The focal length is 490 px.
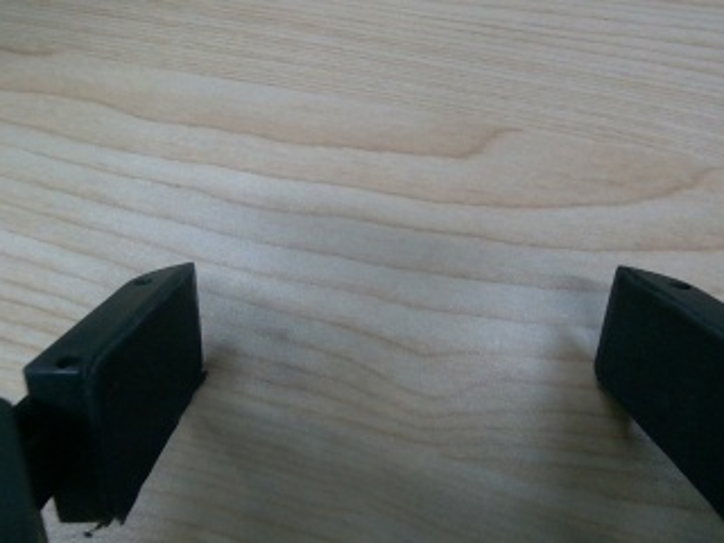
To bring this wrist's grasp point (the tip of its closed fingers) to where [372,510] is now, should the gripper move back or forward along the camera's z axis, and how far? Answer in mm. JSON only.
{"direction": "back", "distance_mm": 25}

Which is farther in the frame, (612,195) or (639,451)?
(612,195)

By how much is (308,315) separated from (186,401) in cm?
3.0

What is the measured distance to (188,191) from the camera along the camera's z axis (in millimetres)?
120

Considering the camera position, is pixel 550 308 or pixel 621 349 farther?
pixel 550 308

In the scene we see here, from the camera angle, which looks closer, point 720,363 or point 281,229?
point 720,363

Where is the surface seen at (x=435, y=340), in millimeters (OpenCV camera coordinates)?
(15, 14, 103)

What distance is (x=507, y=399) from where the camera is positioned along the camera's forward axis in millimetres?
98

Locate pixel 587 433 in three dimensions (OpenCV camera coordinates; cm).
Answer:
(4.3, 3.1, 9.5)

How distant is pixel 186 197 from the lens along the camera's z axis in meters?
0.12

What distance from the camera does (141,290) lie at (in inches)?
3.08

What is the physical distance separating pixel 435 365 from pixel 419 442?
1.6 cm

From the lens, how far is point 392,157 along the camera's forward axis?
12.6 cm

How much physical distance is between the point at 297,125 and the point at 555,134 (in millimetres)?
68

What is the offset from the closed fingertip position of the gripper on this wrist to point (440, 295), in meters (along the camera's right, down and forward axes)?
(0.011, -0.003, -0.004)

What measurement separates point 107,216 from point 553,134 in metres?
0.12

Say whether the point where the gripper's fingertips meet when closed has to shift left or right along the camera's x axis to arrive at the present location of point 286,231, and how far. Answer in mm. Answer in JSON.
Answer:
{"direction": "left", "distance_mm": 24}

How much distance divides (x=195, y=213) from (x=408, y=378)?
0.06 m

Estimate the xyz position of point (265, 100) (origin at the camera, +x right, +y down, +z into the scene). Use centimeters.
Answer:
(-2.7, -4.7, 13.4)

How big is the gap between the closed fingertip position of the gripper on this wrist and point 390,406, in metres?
0.02

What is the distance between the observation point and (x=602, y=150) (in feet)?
0.42

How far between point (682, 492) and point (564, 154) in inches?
3.12

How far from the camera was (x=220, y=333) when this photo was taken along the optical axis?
103mm

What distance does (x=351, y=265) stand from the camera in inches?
4.38

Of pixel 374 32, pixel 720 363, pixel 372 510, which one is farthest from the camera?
pixel 374 32

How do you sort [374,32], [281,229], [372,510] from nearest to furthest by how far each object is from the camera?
[372,510], [281,229], [374,32]

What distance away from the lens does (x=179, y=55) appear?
0.468 ft
